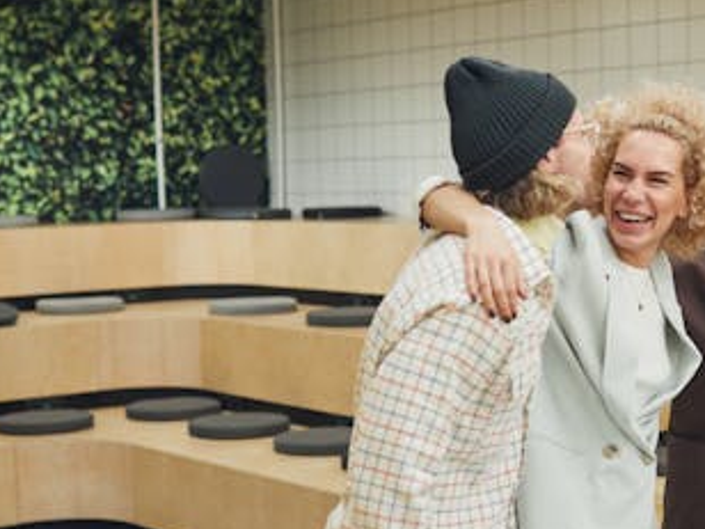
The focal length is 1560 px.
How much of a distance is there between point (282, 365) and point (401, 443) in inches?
210

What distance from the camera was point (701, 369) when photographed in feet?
9.27

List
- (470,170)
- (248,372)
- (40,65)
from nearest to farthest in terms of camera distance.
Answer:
(470,170), (248,372), (40,65)

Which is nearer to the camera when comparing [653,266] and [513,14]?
[653,266]

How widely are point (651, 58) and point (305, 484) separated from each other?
3300 millimetres

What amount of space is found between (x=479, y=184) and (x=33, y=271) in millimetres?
6071

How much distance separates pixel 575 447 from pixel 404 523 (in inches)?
18.8

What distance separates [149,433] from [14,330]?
36.4 inches

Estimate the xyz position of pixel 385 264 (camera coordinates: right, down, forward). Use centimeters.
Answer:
(16, 0, 755)

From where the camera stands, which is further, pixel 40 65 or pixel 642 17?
pixel 40 65

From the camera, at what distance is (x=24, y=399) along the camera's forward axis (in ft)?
25.5

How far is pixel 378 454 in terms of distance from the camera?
2.09 meters

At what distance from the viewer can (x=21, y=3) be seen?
1038cm

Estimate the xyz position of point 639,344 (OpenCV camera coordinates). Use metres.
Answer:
(0.47, 0.13, 2.54)

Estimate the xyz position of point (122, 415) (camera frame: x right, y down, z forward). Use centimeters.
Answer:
(-112, 74, 777)

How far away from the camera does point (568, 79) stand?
28.1 ft

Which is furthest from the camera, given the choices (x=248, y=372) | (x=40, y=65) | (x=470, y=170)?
(x=40, y=65)

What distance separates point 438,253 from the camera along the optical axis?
218cm

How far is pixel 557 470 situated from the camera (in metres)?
2.43

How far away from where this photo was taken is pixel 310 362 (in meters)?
7.18

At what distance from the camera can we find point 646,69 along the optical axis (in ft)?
26.6

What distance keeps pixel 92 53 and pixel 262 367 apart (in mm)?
3807
